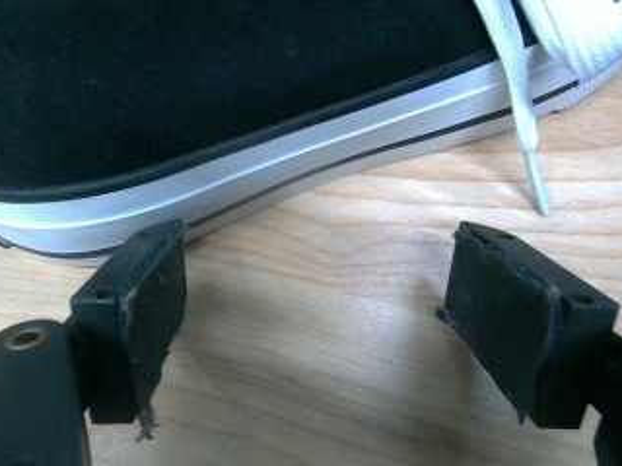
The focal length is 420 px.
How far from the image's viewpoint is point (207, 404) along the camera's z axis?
94mm

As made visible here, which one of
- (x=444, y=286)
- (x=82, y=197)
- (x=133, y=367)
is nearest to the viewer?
(x=133, y=367)

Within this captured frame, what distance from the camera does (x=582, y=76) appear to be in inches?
4.22

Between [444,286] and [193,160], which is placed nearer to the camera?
[193,160]

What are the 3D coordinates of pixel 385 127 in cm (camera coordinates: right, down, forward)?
(1.9, -2.7, 11.0)

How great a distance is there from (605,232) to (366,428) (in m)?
0.087

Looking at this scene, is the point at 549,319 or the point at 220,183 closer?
the point at 549,319

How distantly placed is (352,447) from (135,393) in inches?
2.03

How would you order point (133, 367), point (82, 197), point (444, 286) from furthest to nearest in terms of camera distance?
point (444, 286)
point (82, 197)
point (133, 367)

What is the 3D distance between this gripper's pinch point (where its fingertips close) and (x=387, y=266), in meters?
0.021

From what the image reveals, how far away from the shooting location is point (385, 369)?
0.101 meters

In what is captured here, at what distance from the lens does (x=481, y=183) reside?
0.427ft

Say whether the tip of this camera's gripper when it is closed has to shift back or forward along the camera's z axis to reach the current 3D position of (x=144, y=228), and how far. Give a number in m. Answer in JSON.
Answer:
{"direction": "back", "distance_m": 0.028}

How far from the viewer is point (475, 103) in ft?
0.384

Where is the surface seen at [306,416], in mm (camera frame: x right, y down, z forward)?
(-1, 41, 95)

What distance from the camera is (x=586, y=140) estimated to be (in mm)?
141

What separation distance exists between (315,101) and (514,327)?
6.0 cm

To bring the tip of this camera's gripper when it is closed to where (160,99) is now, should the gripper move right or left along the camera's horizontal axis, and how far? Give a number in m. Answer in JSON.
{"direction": "left", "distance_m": 0.028}

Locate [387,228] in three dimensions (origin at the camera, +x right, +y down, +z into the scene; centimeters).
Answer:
(2.1, -0.1, 12.0)

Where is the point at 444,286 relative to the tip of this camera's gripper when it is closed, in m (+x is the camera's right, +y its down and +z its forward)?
(0.035, 0.008, 0.000)

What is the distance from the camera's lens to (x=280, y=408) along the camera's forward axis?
0.095 m

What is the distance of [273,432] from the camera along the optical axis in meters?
0.093

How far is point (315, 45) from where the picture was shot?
86mm

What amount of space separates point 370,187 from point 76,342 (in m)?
0.090

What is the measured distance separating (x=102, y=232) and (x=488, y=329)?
0.083 metres
